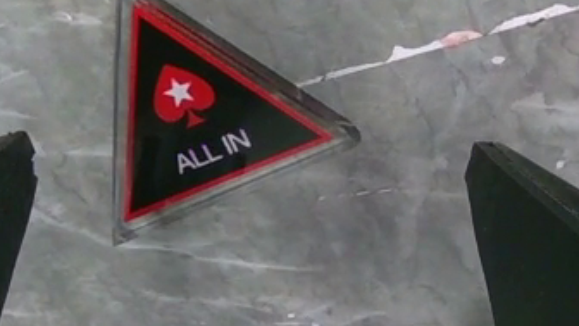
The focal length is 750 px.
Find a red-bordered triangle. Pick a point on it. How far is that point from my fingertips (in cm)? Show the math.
Where the fingertips would meet: pixel (246, 154), depth ≈ 14.9 cm
Red-bordered triangle: pixel (217, 123), depth ≈ 18.5 cm
Ahead = object depth − fingertip depth = 18.5 − 14.9 = 3.6 cm
Right of the fingertips ≈ -0.8 cm
Down from the fingertips ≈ -0.3 cm
Straight-line distance = √(ahead² + right² + down²) = √(3.6² + (-0.8)² + (-0.3)²) = 3.7 cm
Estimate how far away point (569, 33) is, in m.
0.186
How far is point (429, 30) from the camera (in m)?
0.184
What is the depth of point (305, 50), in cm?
18.6
